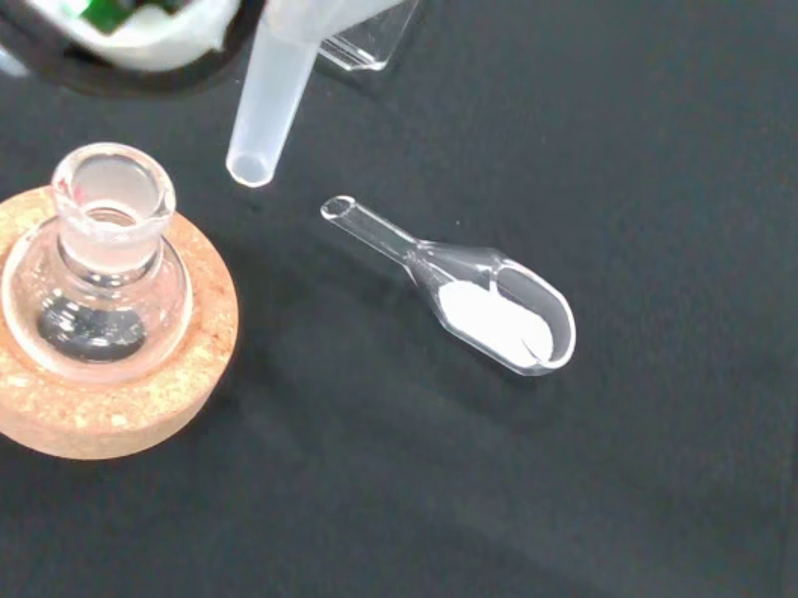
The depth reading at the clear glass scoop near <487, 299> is 0.340 meters.
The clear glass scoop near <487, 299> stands 0.026 meters high.
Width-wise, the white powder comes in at 0.019 meters.
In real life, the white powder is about 0.049 meters long.
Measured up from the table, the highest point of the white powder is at 0.016 meters.
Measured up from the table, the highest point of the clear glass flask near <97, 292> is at 0.090 meters.
